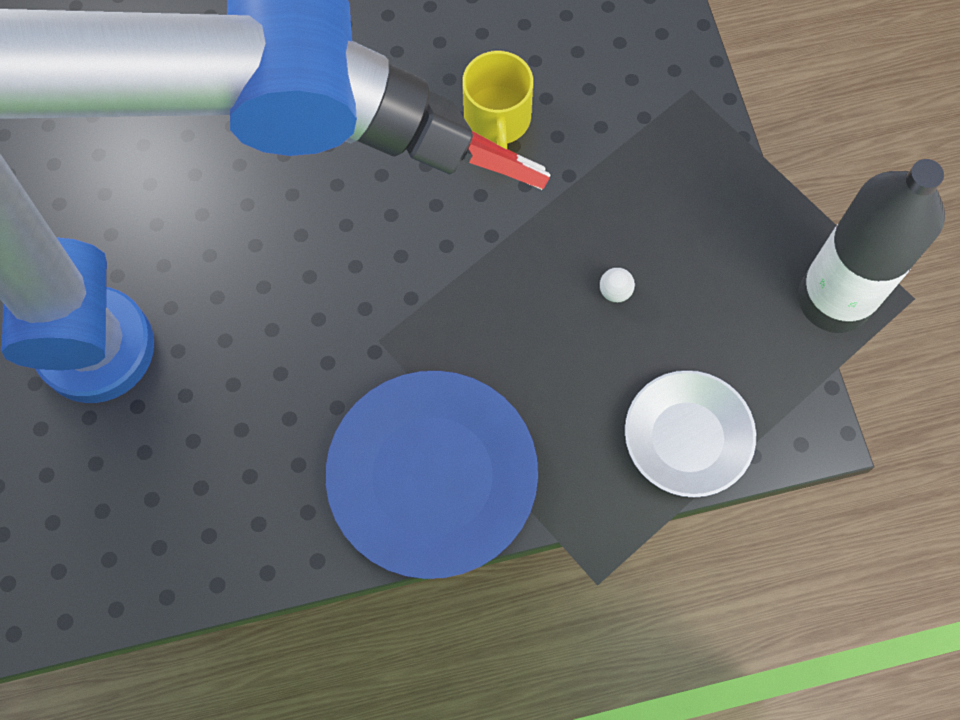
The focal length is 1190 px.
What is the distance between the camera and the bottle near (873, 247)? That's 1.17 m.
What depth would a depth sensor at the camera report for the ball near (617, 285)? That's 1.36 m.
At what distance from the camera does the plate near (690, 433) appear? The depth is 1.34 m.
Work out how far pixel (931, 676) is from the camera's viewpoint. Its depth is about 2.13 m.
Tell me if pixel (105, 340) is nearer to the camera than 2.7 m. Reply YES or NO. YES
What's the spatial distance between the plate near (690, 433) and pixel (362, 426)? ~0.37 m
depth of pixel (130, 347) 1.34 m or so.
How far away from the viewer does pixel (334, 16) sit? About 0.95 m from the camera.
